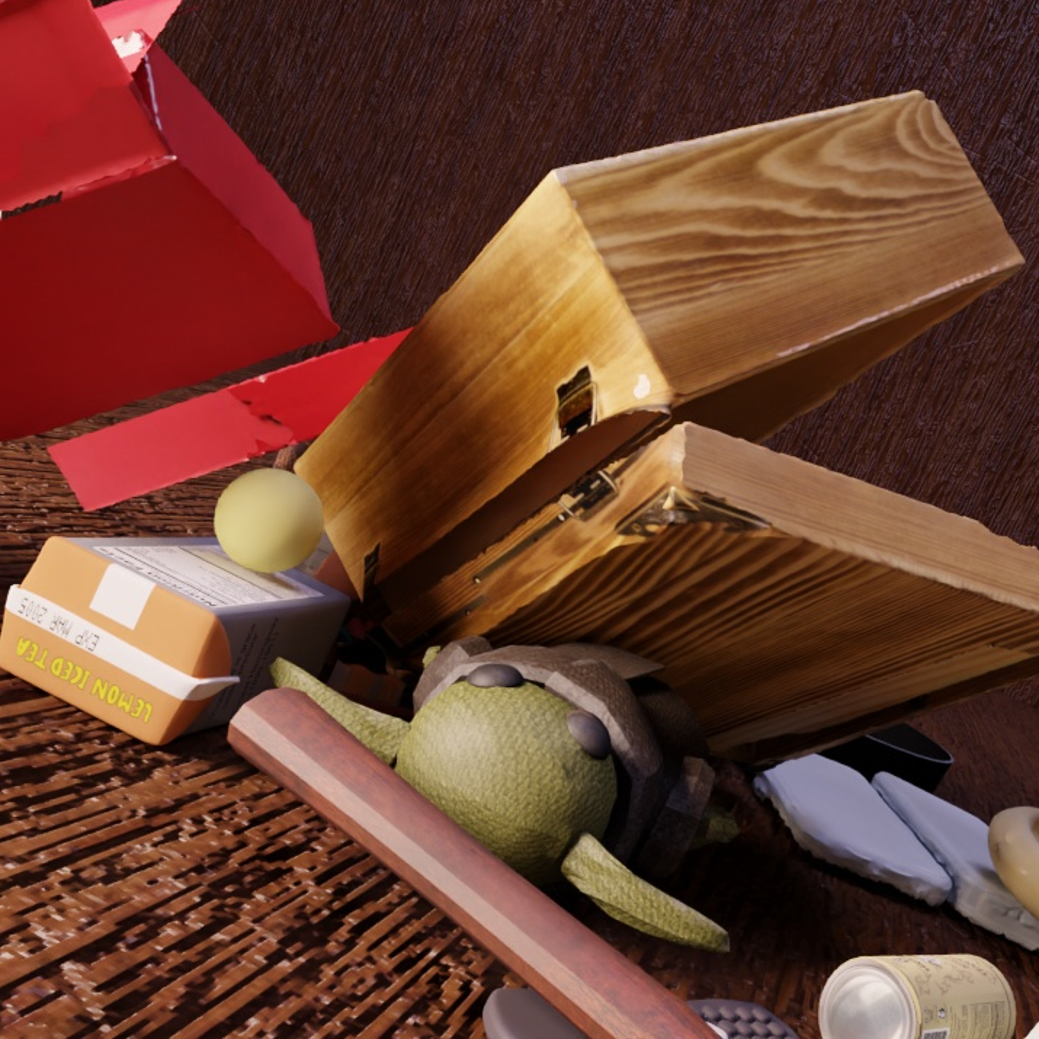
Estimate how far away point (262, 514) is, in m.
0.490
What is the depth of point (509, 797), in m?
0.452
